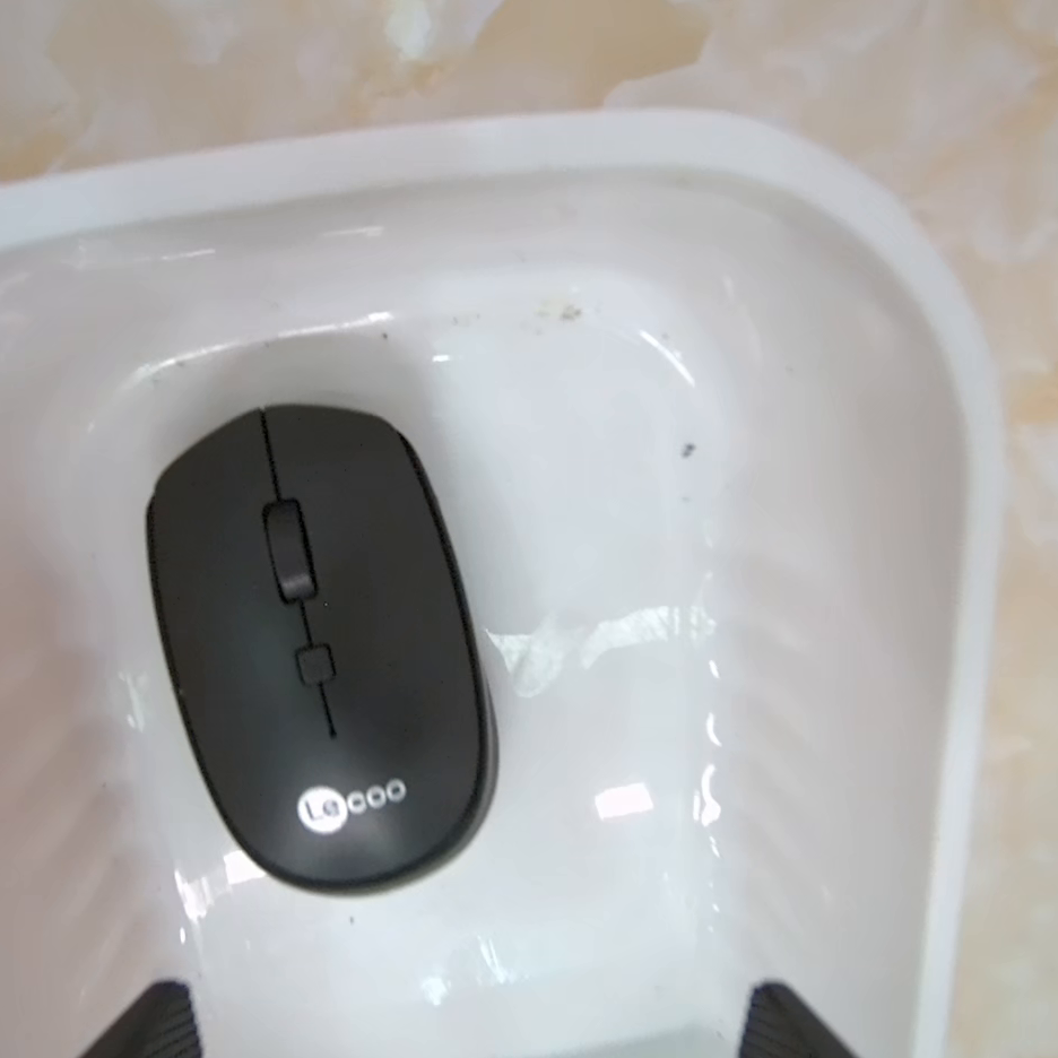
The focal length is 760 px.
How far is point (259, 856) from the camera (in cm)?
14.7
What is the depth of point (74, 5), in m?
0.130
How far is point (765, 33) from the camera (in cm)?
14.1
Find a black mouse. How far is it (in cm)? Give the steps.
Pixel: (303, 564)
Edge pixels: (261, 409), (379, 884)
Apparent size = sqrt((379 - 261)**2 + (884 - 409)**2) = 489 px
True size ~ 8.6 cm
Depth = focal length * true size / apparent size = 760 * 8.6 / 489 = 13.4 cm
